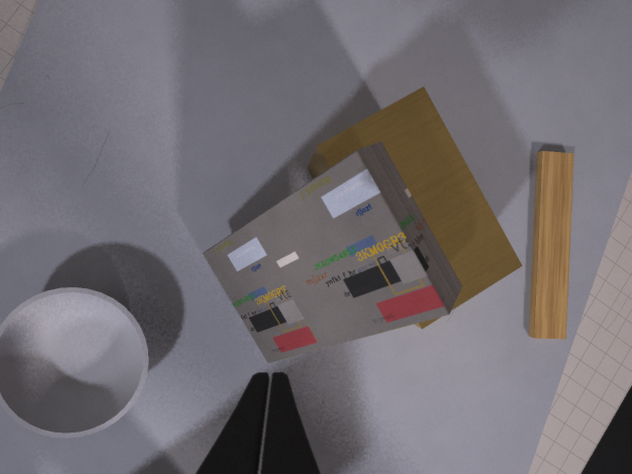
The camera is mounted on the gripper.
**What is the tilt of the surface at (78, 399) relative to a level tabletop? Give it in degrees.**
approx. 41°

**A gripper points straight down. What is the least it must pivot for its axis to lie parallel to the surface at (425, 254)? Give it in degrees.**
approx. 43°

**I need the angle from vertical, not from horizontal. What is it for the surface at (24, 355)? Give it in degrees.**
approx. 40°

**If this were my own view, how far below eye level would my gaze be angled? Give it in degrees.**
approx. 84°

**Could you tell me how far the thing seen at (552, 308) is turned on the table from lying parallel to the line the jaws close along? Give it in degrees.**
approx. 86°

